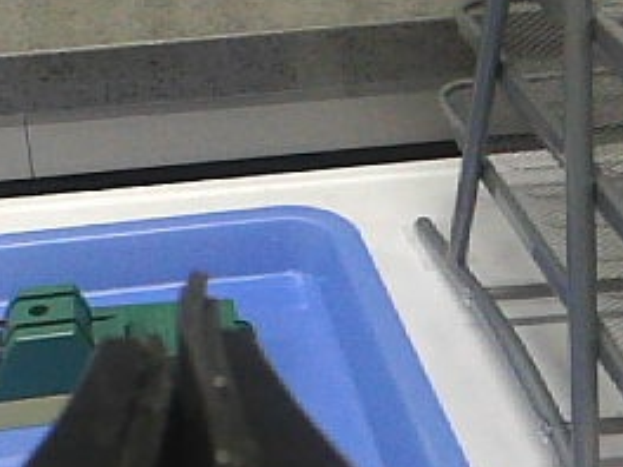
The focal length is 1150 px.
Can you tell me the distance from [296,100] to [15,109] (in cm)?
16.9

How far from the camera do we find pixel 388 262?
25.01 inches

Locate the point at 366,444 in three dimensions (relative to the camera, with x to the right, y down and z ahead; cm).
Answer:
(2.3, 8.9, 50.5)

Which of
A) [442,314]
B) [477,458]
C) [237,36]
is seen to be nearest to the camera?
[477,458]

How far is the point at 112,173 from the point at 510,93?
0.29 metres

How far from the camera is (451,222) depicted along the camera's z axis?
2.005ft

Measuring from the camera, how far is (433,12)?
2.258ft

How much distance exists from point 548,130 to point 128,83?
0.951 ft

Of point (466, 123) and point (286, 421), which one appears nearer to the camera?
point (286, 421)

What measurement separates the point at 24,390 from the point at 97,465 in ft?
1.42

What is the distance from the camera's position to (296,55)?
2.235 feet

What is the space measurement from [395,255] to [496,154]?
80mm

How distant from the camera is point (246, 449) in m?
0.09

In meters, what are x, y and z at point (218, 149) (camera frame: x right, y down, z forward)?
(-0.057, -0.052, 0.713)

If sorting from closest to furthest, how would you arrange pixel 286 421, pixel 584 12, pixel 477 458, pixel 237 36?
pixel 286 421
pixel 584 12
pixel 477 458
pixel 237 36

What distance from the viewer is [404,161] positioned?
2.433ft

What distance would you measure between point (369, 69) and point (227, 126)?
92mm

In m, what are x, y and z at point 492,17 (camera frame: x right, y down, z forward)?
(0.078, -0.094, 0.513)

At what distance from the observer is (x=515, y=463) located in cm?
50.4

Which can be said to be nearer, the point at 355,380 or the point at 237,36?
the point at 355,380

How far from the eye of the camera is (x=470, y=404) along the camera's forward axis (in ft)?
1.76

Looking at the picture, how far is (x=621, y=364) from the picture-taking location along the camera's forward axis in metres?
0.44

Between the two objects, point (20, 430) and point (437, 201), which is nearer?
point (20, 430)
